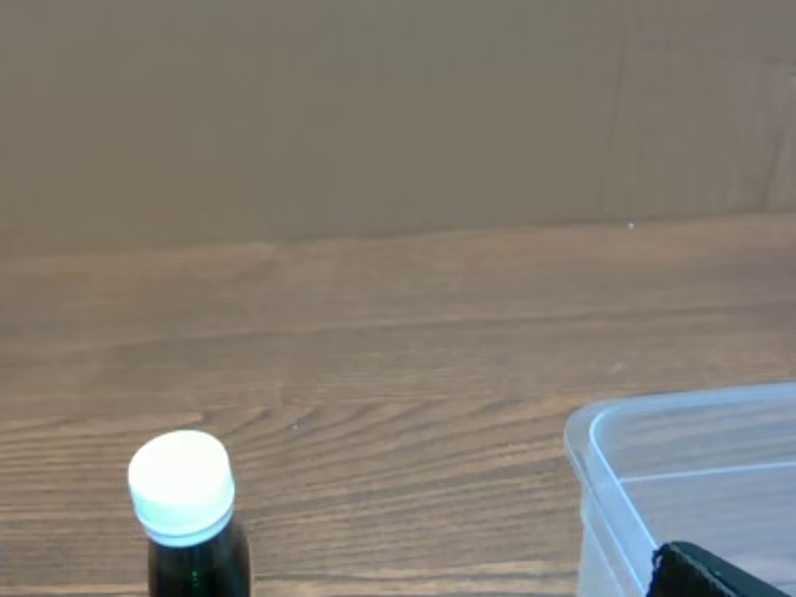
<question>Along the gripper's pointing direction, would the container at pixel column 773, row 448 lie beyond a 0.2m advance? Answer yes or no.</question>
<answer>No.</answer>
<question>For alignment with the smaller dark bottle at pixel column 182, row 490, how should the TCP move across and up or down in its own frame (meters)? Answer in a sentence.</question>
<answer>To line the gripper up with the smaller dark bottle at pixel column 182, row 490 in its own frame, it should move 0.038m to the left and 0.054m down.</answer>
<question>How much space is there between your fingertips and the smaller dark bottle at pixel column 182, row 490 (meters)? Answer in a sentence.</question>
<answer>The smaller dark bottle at pixel column 182, row 490 sits 0.104m from the gripper's fingertips.</answer>
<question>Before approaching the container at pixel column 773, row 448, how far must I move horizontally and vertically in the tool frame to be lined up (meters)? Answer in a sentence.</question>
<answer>In the gripper frame, pointing the fingers straight at the container at pixel column 773, row 448 calls for a shift of 0.156m to the right and 0.068m down.</answer>
